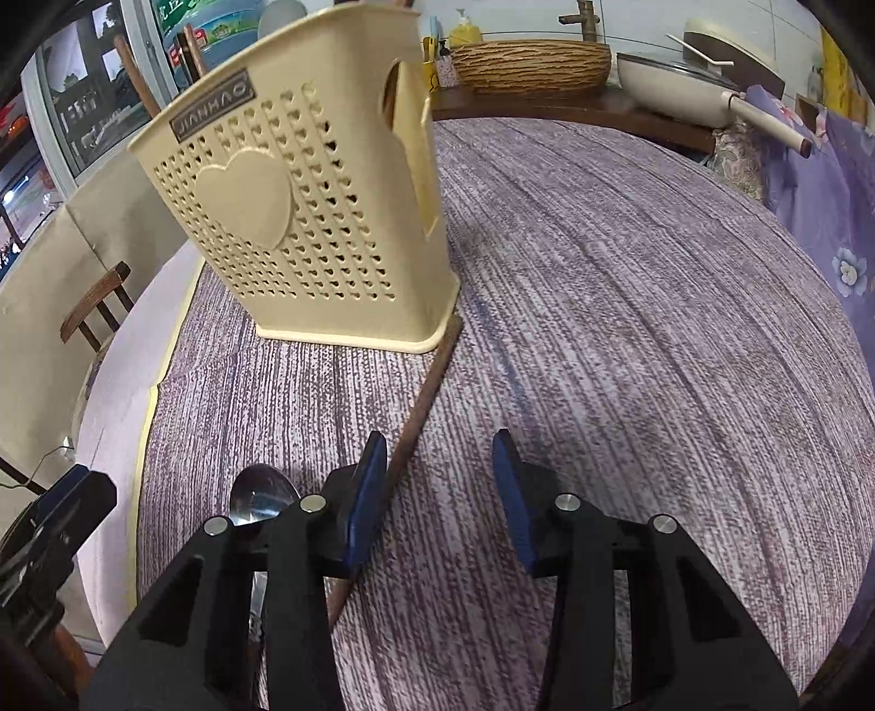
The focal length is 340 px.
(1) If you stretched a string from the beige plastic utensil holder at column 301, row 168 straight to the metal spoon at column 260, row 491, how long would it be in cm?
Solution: 12.3 cm
